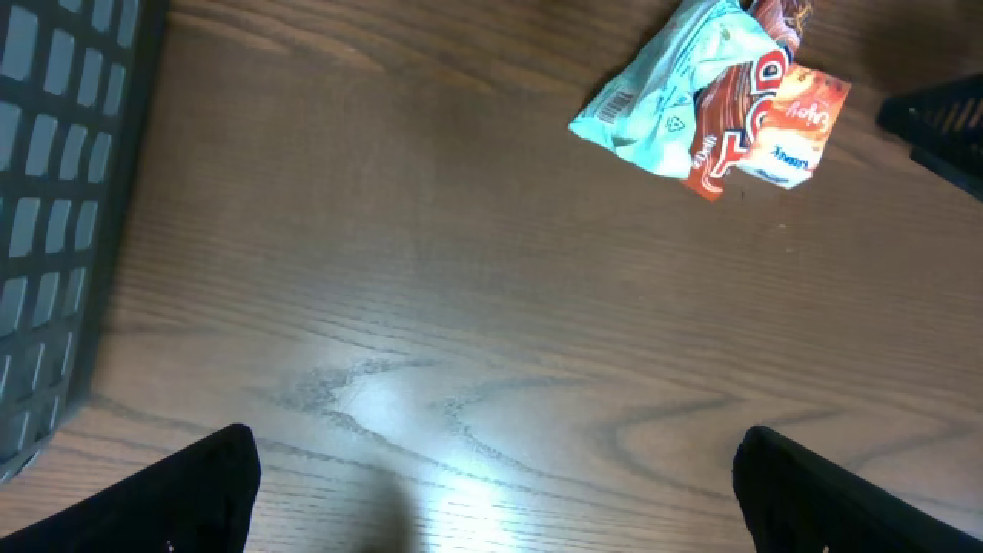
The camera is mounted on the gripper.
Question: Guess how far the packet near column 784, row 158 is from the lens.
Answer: It's 31.4cm away.

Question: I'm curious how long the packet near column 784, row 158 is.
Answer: 7.1cm, roughly.

